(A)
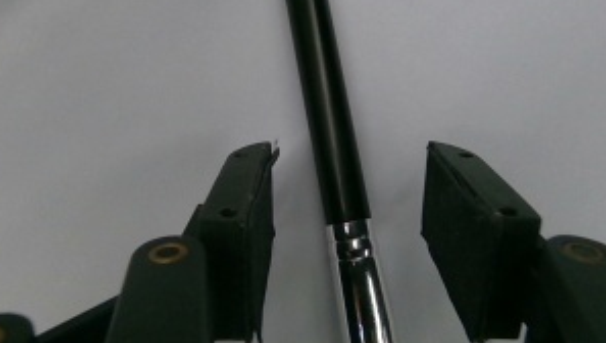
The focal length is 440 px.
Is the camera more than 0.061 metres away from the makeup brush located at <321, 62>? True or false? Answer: true
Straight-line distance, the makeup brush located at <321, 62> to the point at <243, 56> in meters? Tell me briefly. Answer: Somewhere around 0.023 metres.
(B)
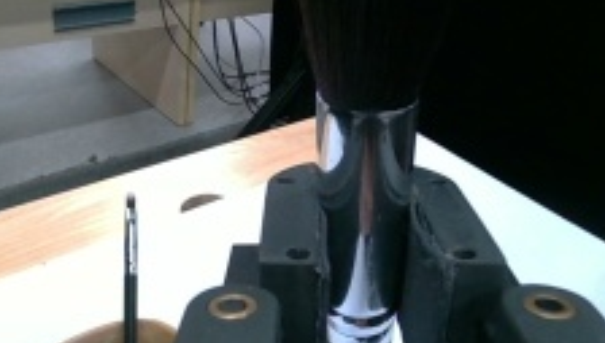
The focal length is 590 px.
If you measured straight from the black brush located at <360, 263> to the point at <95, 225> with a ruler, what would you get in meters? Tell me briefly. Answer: About 0.406 metres.
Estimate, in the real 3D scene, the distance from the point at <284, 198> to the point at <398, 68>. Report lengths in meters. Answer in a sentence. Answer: I'd say 0.029 metres.
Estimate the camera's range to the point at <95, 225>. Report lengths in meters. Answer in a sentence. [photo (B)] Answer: I'd say 0.458 metres.
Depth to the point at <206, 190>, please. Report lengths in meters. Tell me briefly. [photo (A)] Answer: About 0.121 metres.
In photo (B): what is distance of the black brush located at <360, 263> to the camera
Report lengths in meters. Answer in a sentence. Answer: I'd estimate 0.092 metres.
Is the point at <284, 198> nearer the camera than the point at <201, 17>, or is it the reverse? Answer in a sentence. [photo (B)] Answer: The point at <284, 198> is closer to the camera.
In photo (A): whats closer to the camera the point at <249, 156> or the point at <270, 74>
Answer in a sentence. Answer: The point at <249, 156> is nearer.
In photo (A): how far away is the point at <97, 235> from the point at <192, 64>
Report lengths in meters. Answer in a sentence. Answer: That's roughly 0.054 metres.
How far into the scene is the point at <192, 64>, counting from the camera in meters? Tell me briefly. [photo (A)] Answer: Depth: 0.124 metres.
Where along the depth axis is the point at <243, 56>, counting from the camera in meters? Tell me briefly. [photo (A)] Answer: Somewhere near 0.124 metres.
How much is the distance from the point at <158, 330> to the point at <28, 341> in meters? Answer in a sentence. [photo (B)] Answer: It's about 0.122 metres.
